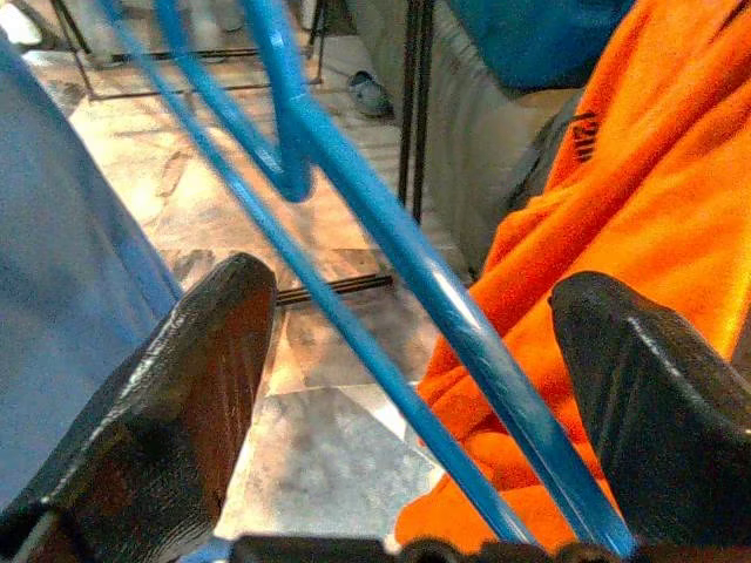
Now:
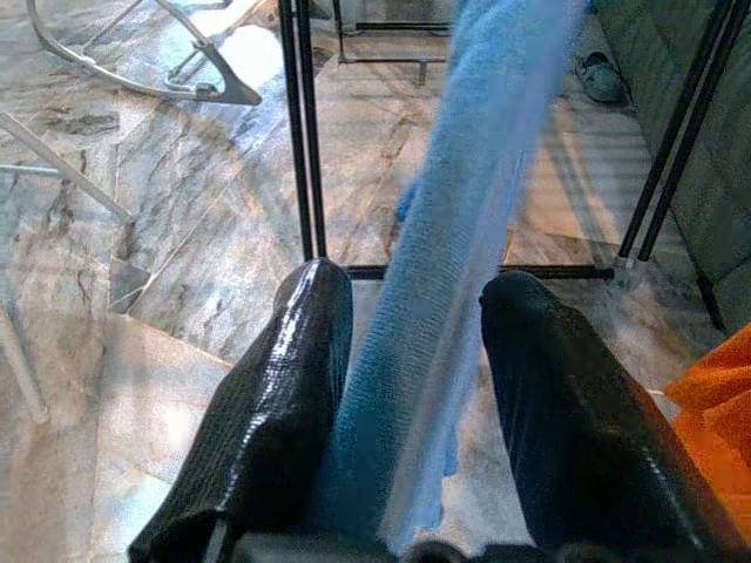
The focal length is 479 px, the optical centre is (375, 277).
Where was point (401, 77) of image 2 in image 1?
[172, 110]
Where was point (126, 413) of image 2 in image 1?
out of view
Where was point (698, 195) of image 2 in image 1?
[452, 195]
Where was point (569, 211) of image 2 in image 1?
[351, 224]
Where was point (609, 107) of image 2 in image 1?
[380, 120]
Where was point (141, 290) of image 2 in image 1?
out of view
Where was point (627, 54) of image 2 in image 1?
[383, 72]
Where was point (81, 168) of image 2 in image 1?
out of view
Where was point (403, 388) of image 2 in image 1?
moved
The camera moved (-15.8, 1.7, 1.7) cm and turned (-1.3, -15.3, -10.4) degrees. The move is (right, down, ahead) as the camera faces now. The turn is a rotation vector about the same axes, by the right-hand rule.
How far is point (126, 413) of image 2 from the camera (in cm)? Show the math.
Same point in image 1: out of view, so can't triangulate
Depth by eye ≈ 79.1 cm
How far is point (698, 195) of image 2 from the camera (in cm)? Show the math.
Same point in image 1: (452, 195)
Lens distortion: small
Without the rotation = (452, 195) rotated by (1.3, 15.3, 10.4) degrees = (609, 205)
Shift in x = 609 − 698 = -89 px
Pixels from centre = 609 − 375 = 234 px
Depth = (focal length × move right − pixels from centre × move ahead) / shift = (479 × (-15.8) − 234 × 1.7) / (-89) = (-7568.2 − 397.8) / (-89) = -7966 / (-89) = 89.5 cm
